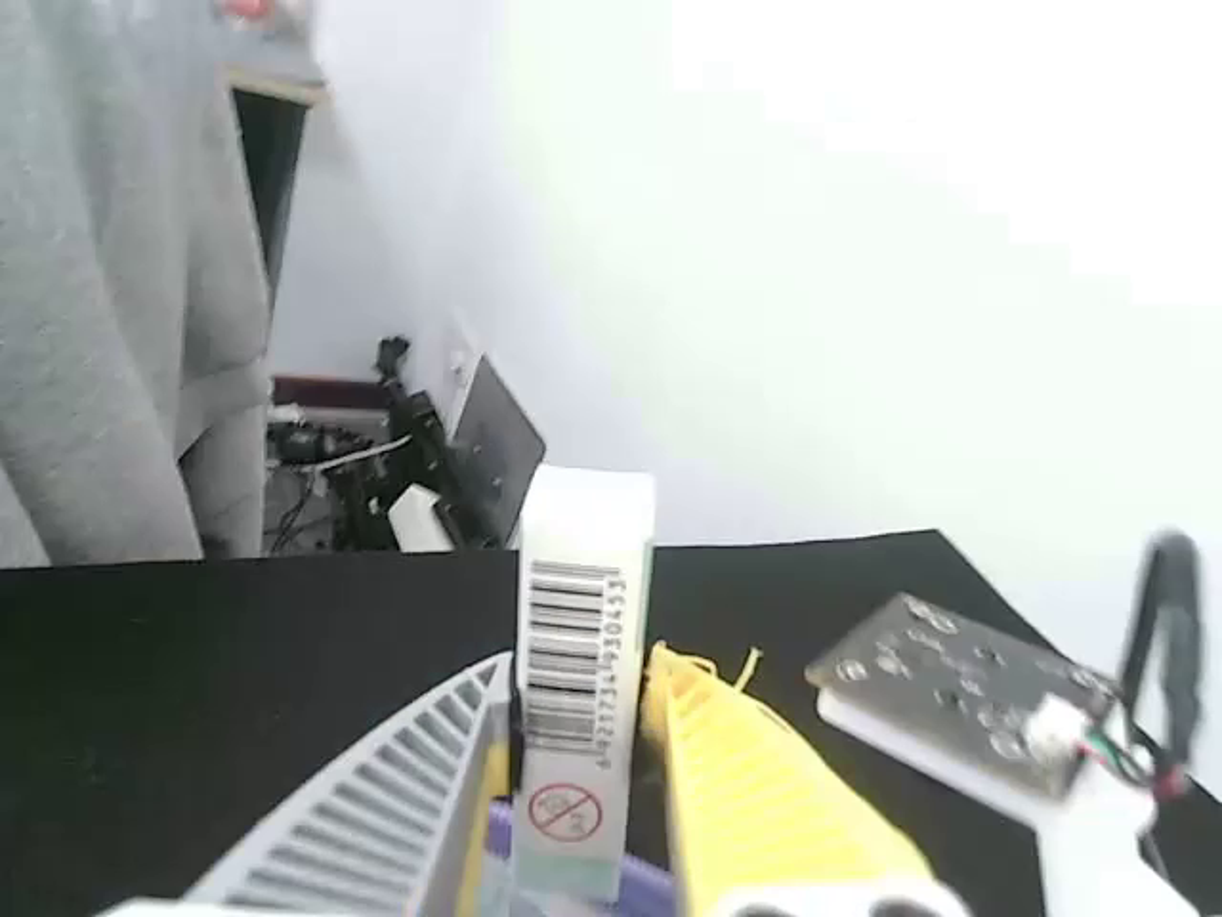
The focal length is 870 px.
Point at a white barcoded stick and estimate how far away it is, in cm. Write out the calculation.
Position in the image: (583, 629)
Edge pixels: (516, 680), (638, 690)
Size in pixels = sqrt((638 - 516)^2 + (690 - 680)^2) = 122 px
Real size ≈ 1.9 cm
Distance from the camera = focal length * real size / size in pixels = 870 * 1.9 / 122 = 13.5 cm
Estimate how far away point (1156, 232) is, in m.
0.607
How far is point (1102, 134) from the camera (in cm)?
63.4
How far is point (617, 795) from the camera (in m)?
0.141
